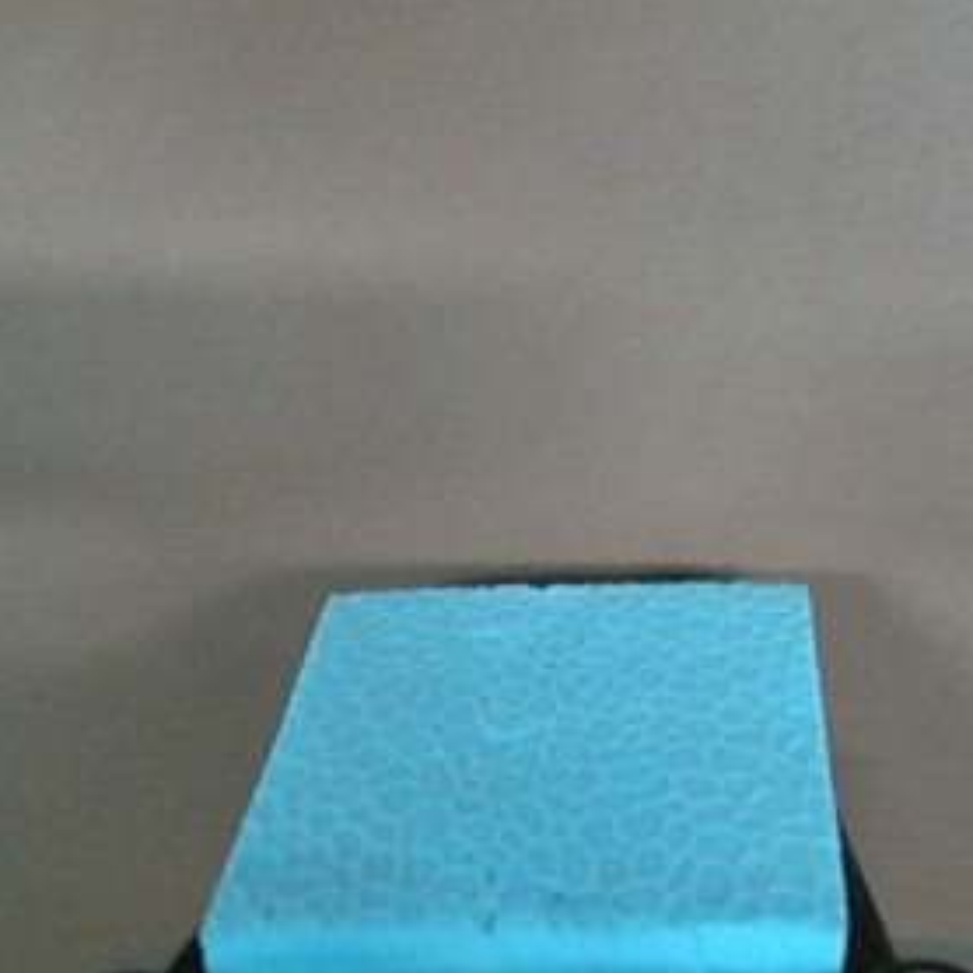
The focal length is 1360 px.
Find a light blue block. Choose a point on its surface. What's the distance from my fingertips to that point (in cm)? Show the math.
Where the fingertips would meet: pixel (560, 859), depth ≈ 16.4 cm
Light blue block: pixel (526, 922), depth ≈ 11.6 cm
Forward = object depth - fingertip depth = 11.6 - 16.4 = -4.8 cm
Right of the fingertips ≈ 0.0 cm
Down from the fingertips ≈ -1.2 cm
Total distance = √(forward² + right² + down²) = √((-4.8)² + 0.0² + (-1.2)²) = 4.9 cm
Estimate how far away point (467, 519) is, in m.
0.189
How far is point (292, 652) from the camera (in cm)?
19.4
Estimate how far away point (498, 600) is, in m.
0.167
